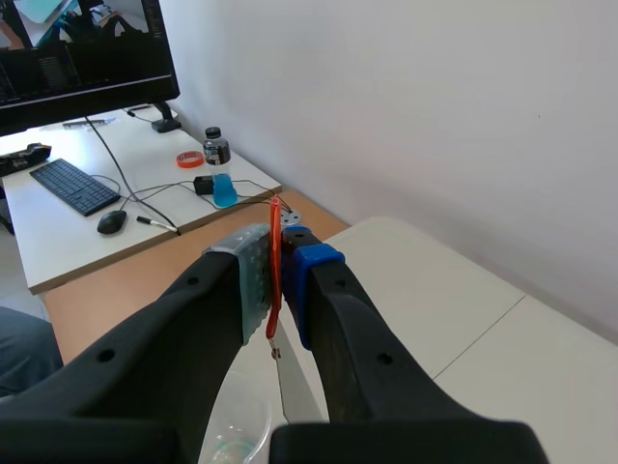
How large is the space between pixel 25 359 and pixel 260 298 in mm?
1191

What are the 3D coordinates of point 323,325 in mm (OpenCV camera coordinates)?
(2, 22, 88)

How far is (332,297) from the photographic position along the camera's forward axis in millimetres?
84

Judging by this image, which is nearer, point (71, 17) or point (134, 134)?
point (71, 17)

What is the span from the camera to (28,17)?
3.358ft

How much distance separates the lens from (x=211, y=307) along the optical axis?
8.8 cm

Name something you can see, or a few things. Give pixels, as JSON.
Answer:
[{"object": "handle", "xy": [275, 215]}]

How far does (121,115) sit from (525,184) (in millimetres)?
1636

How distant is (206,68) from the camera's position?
1295 millimetres

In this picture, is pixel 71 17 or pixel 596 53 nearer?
pixel 596 53

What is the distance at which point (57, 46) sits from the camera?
109.0 centimetres

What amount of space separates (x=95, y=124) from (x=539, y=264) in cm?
169.2

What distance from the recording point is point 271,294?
124 millimetres

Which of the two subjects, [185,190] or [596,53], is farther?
[185,190]

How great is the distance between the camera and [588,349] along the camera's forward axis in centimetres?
47.0

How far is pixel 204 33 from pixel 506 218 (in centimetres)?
107.3

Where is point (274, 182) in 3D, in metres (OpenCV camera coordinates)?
(-0.126, -0.149, 1.196)

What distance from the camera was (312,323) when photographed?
0.10m
